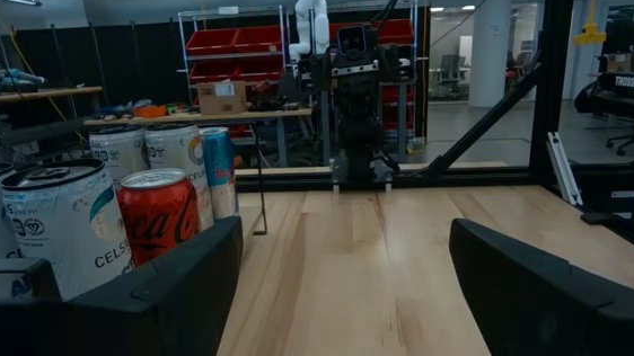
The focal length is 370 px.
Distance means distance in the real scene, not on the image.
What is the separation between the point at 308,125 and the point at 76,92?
2.77 meters

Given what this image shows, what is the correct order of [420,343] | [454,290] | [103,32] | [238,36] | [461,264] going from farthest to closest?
[103,32]
[238,36]
[454,290]
[420,343]
[461,264]

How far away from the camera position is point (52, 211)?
20.8 centimetres

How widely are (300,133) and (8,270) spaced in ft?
10.35

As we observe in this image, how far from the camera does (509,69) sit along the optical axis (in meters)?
4.51

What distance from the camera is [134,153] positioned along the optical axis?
391 millimetres

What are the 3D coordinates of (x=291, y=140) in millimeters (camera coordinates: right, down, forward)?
(-225, -338, 3282)

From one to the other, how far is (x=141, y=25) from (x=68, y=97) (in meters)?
1.19

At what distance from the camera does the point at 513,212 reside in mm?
613

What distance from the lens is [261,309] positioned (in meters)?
0.41

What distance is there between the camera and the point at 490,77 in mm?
4446

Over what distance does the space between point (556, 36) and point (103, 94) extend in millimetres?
4845

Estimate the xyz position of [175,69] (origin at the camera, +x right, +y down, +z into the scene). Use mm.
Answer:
(-1701, -1310, 4395)

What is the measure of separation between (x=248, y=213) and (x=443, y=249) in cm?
29.7

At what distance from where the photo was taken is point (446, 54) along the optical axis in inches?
175.54

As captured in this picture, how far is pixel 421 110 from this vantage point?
3070 mm

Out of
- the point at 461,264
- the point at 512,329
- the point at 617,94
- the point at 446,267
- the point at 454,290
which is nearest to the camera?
the point at 512,329

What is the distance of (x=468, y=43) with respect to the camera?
4.43 meters

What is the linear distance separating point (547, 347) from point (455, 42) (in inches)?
195.67

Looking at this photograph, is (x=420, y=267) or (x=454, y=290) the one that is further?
(x=420, y=267)

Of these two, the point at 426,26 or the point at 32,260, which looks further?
the point at 426,26

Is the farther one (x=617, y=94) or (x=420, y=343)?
(x=617, y=94)

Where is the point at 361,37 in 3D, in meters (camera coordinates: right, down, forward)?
(0.073, -0.229, 0.592)
